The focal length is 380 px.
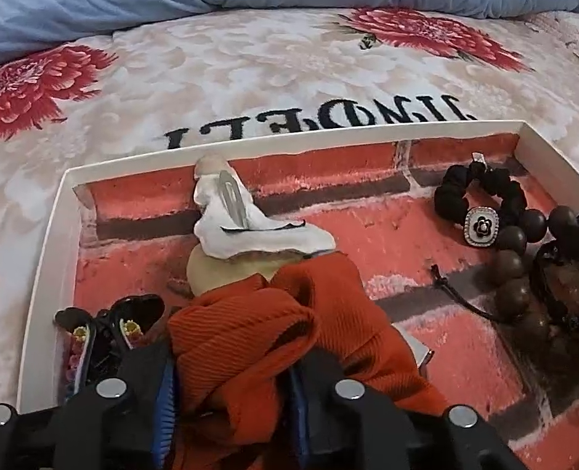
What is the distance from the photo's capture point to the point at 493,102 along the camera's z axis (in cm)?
33.2

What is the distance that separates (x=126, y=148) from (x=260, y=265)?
0.578 ft

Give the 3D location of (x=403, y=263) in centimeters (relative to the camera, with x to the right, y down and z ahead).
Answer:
(5.9, 1.5, 19.1)

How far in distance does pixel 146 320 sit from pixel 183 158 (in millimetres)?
99

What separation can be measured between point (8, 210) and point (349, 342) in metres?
0.229

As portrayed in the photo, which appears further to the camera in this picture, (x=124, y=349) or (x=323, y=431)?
(x=124, y=349)

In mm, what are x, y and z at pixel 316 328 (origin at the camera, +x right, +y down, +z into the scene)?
(7, 23, 92)

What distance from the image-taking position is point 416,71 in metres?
0.362

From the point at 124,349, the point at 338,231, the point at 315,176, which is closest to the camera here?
the point at 124,349

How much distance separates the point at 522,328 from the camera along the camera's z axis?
154 mm

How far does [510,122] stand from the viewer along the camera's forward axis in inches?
9.92

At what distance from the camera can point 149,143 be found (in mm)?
260

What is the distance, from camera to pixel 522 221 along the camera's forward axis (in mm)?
194

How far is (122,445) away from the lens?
61 millimetres

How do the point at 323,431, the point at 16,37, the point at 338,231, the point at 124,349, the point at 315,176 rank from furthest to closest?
the point at 16,37
the point at 315,176
the point at 338,231
the point at 124,349
the point at 323,431

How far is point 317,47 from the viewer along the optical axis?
0.402m

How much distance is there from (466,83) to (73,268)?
1.291ft

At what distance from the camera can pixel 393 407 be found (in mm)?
75

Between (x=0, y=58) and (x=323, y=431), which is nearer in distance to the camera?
(x=323, y=431)

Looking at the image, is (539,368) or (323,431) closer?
(323,431)

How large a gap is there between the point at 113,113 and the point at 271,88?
14.1cm

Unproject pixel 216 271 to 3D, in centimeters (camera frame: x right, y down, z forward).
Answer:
(-2.7, 1.4, 14.2)

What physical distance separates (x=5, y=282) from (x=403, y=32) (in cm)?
54.6
